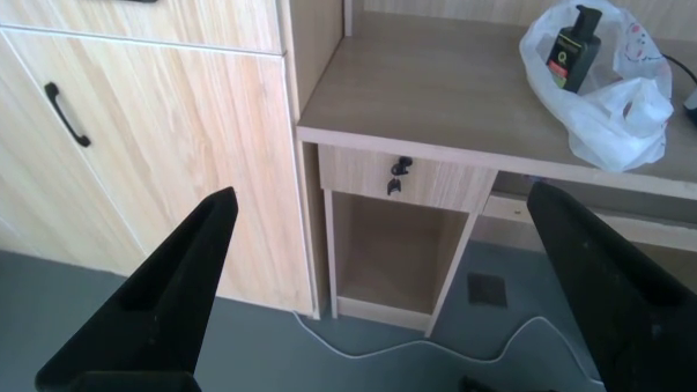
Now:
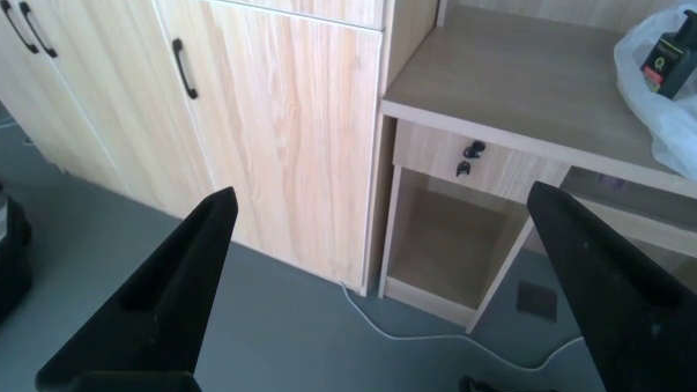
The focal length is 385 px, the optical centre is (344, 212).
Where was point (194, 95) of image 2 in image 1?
[86, 142]
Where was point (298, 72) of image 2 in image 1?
[200, 106]
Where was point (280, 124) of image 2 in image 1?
[192, 162]
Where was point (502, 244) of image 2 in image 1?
[445, 246]
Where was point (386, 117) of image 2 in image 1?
[305, 143]
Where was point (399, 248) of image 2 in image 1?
[345, 264]
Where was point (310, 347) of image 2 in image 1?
[269, 386]
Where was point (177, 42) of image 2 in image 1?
[51, 86]
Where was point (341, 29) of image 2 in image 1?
[238, 57]
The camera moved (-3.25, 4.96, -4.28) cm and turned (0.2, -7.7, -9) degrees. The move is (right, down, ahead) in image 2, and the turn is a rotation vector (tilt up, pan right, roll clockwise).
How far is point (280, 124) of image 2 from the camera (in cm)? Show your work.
In image 1: (192, 162)
Lens distortion: small
Corrected for the turn = (192, 162) rotated by (-0.2, 7.7, 9) degrees = (258, 147)
Shift in y = 147 - 124 = 23 px
Pixels from centre = 147 - 212 = -65 px
Depth = (focal length · move down - pixels from centre · move ahead) / shift = (385 · 4.96 - (-65) · (-4.28)) / 23 = (1909.6 - 278.2) / 23 = 1631.4 / 23 = 70.9 cm
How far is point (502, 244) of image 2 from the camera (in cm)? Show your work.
In image 1: (445, 246)
Lens distortion: small
Corrected for the turn = (445, 246) rotated by (-0.2, 7.7, 9) degrees = (495, 269)
Shift in y = 269 - 244 = 25 px
Pixels from centre = 269 - 212 = 57 px
Depth = (focal length · move down - pixels from centre · move ahead) / shift = (385 · 4.96 - 57 · (-4.28)) / 25 = (1909.6 - (-243.96)) / 25 = 2153.56 / 25 = 86.1 cm
